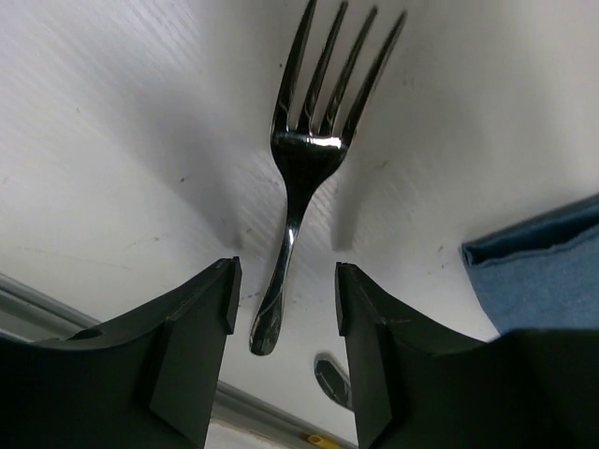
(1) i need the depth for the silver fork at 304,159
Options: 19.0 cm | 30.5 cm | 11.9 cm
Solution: 11.9 cm
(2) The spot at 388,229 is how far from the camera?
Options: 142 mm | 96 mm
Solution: 142 mm
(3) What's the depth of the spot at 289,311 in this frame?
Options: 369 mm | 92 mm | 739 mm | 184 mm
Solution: 184 mm
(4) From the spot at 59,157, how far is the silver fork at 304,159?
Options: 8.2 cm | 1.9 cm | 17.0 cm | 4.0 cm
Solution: 8.2 cm
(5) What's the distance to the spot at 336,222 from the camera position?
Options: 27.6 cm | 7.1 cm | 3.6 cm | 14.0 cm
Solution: 14.0 cm
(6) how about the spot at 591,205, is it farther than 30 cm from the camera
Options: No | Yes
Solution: No
